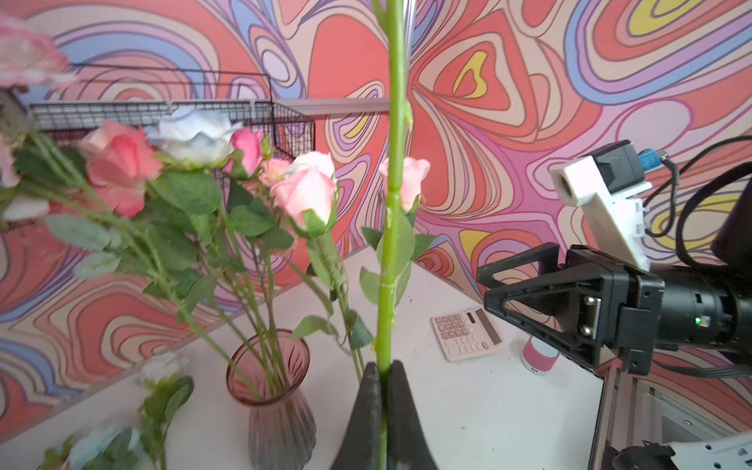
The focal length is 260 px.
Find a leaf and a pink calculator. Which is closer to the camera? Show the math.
Leaf: at (76, 230), depth ≈ 21.8 cm
Pink calculator: at (468, 337), depth ≈ 63.3 cm
Compare the depths: 21.8 < 63.3
Closer: leaf
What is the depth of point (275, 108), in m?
0.552
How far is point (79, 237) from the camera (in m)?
0.220
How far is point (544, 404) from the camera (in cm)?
53.4
